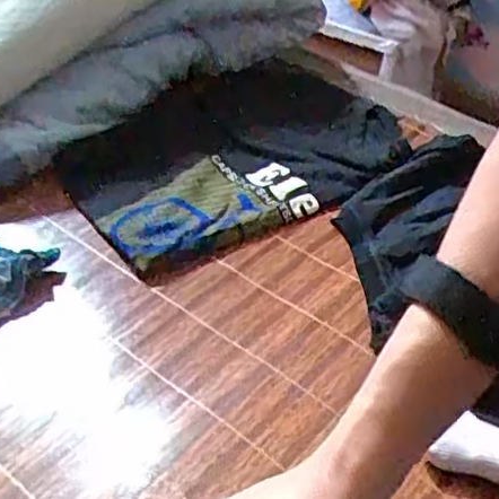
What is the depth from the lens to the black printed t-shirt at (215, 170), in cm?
75.4
